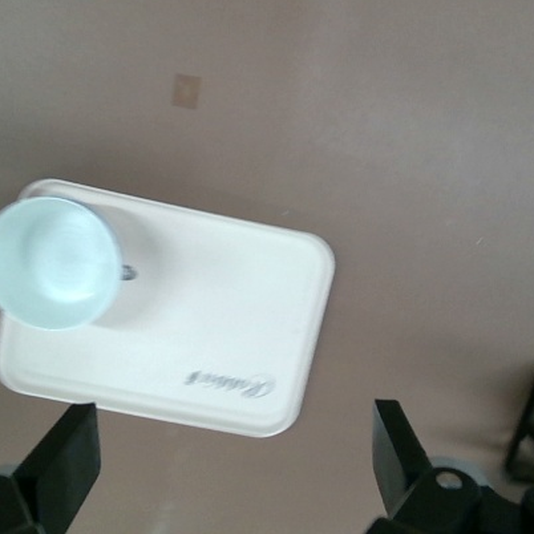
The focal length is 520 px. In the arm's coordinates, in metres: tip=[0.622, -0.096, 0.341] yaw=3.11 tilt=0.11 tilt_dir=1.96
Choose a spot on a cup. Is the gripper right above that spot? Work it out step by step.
Cup: pixel (48, 261)
Where the gripper would land: (243, 220)
Offset right in the picture ≈ -0.183 m
Offset up in the picture ≈ -0.031 m
Picture right, in the arm's axes = (cos(yaw), sin(yaw)) = (cos(3.11), sin(3.11)) = (-1.000, 0.032)
Picture up, in the arm's axes = (-sin(yaw), cos(yaw)) = (-0.032, -1.000)
Move = offset right × picture right + offset up × picture up = -0.183 × (-1.000, 0.032) + (-0.031) × (-0.032, -1.000) = (0.184, 0.025) m
New position = tip + move = (0.622, -0.096) + (0.184, 0.025) = (0.806, -0.071) m
Length of the move = √(0.184² + 0.025²) = 0.186 m
Lined up (within 0.02 m)? 0.186 ≥ 0.02, so no
